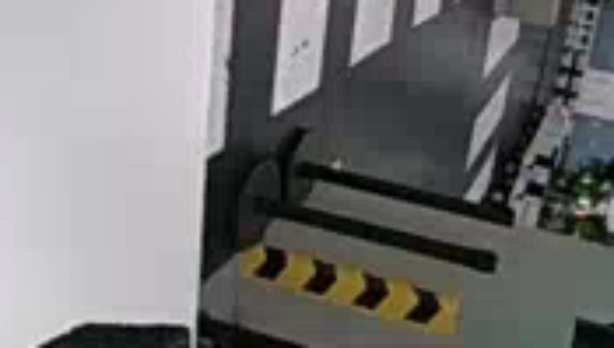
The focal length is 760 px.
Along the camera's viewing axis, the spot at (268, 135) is 111 inches out.
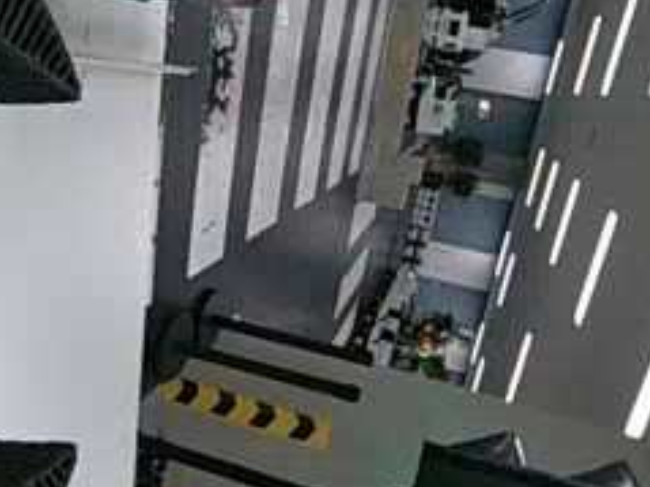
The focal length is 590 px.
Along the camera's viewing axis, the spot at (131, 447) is 30 inches out.
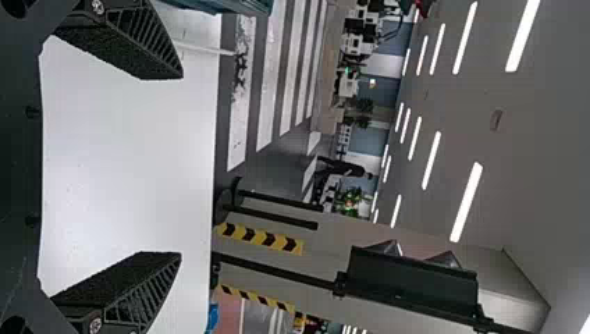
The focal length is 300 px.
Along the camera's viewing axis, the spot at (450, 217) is 182 inches out.
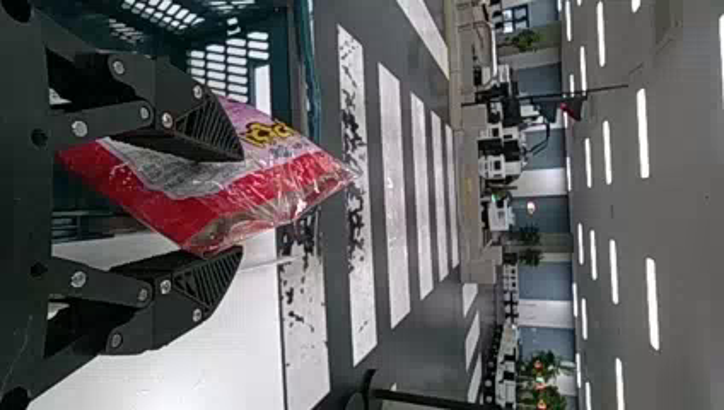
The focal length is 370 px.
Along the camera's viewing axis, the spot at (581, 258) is 445 inches out.
